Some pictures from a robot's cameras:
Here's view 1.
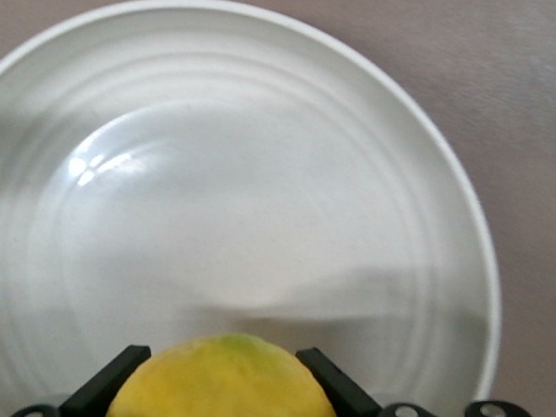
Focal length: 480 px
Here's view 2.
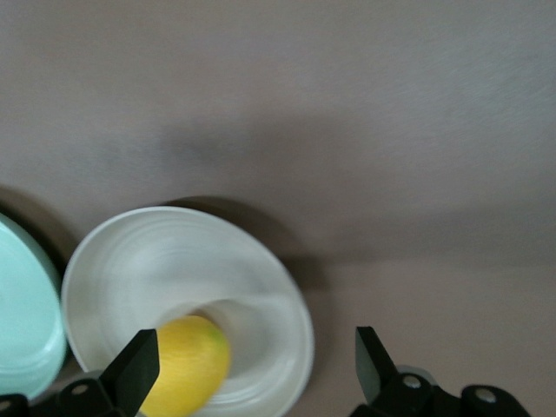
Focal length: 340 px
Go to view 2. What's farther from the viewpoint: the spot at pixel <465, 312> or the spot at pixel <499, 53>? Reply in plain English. Farther: the spot at pixel <465, 312>
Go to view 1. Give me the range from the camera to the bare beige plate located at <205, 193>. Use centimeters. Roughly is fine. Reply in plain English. About 17cm.
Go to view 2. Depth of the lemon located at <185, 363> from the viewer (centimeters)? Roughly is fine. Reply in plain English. Somewhere near 23cm.
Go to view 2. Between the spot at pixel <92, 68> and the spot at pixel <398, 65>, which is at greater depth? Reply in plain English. The spot at pixel <92, 68> is deeper.
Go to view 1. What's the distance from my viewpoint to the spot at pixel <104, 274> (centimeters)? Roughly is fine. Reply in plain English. Its depth is about 18cm.
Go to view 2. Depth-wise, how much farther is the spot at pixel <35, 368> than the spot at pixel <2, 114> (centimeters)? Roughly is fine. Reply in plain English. The spot at pixel <35, 368> is 4cm farther back.
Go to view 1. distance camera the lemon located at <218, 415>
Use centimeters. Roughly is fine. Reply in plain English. 10cm or so.
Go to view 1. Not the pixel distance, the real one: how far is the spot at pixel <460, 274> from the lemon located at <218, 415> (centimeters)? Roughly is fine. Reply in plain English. Estimated: 9cm.
